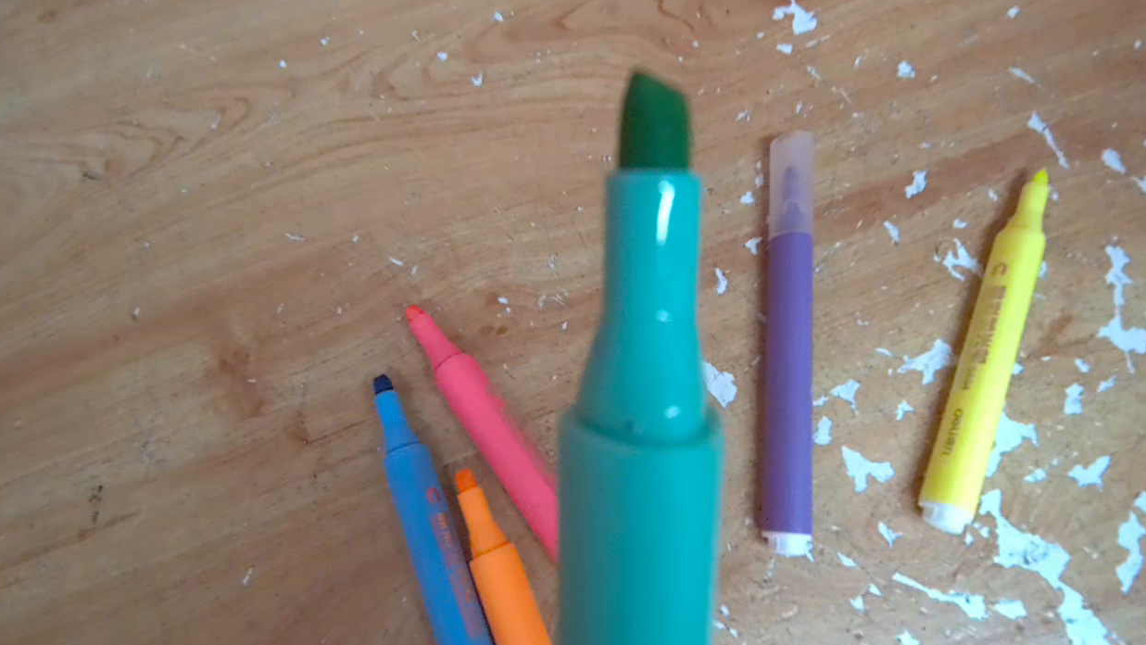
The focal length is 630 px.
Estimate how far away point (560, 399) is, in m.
0.214
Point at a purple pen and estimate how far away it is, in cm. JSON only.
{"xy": [787, 456], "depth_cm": 19.7}
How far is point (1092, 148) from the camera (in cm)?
23.0
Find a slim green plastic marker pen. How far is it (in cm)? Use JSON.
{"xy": [645, 336], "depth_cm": 4.9}
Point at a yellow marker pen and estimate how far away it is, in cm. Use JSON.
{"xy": [1016, 259], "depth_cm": 20.9}
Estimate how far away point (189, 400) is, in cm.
21.8
